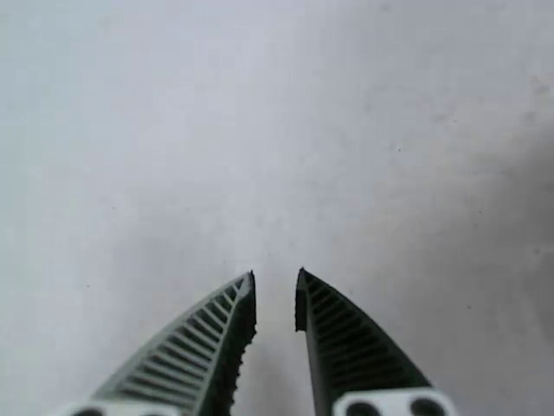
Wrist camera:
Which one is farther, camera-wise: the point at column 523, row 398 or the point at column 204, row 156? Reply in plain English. It would be the point at column 204, row 156.
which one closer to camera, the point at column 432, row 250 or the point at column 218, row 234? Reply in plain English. The point at column 432, row 250 is nearer the lens.
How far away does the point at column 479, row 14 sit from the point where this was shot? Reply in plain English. 194 mm from the camera.
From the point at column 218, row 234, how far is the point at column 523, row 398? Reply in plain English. That's roughly 149 mm.
